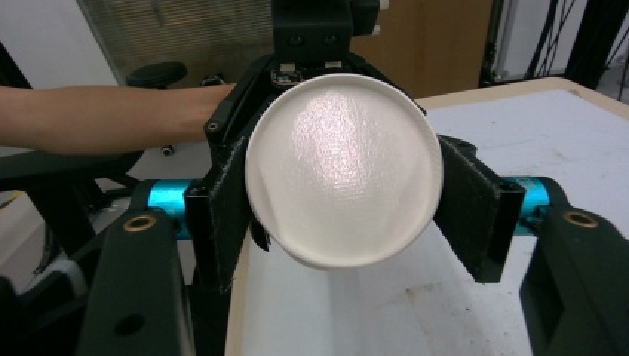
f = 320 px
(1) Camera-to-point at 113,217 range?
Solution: About 150.8 centimeters.
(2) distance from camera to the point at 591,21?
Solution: Its depth is about 108.8 centimeters.
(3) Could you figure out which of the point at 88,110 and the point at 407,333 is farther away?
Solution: Farther: the point at 88,110
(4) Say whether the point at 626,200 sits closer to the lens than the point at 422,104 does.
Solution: Yes.
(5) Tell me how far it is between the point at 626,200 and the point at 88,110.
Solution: Around 55.4 centimeters, point to point.
